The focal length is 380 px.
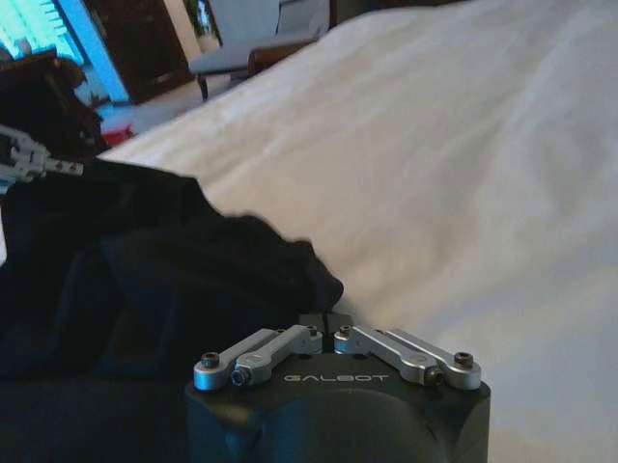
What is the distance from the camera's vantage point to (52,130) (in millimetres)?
2867

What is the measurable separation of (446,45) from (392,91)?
0.229 meters

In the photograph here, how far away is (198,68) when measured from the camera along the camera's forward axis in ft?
11.784

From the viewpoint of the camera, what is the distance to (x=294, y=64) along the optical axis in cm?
94.8

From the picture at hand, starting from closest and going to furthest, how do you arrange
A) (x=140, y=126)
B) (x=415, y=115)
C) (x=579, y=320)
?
1. (x=579, y=320)
2. (x=415, y=115)
3. (x=140, y=126)

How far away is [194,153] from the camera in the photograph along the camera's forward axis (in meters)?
0.532

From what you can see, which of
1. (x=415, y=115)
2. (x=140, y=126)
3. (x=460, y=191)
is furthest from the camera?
(x=140, y=126)

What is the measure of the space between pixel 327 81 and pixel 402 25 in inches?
17.50

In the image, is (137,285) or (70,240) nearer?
(137,285)

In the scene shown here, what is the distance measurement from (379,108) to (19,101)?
3122 millimetres

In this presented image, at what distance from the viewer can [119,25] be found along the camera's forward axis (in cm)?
414.7

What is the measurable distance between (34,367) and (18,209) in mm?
134

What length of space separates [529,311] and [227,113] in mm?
625

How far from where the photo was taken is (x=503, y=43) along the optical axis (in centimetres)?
62.8

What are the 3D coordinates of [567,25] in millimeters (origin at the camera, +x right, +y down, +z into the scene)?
(437, -349, 626)

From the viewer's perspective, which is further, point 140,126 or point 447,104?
point 140,126

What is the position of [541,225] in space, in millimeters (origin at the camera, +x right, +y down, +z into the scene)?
(168, -7, 267)

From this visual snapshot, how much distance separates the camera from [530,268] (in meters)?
0.240

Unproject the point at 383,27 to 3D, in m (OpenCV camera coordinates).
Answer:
(0.211, -0.556, 1.008)

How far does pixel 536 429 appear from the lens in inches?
6.56

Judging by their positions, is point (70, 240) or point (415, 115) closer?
point (70, 240)

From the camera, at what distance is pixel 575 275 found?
227 mm

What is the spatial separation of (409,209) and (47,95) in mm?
3358
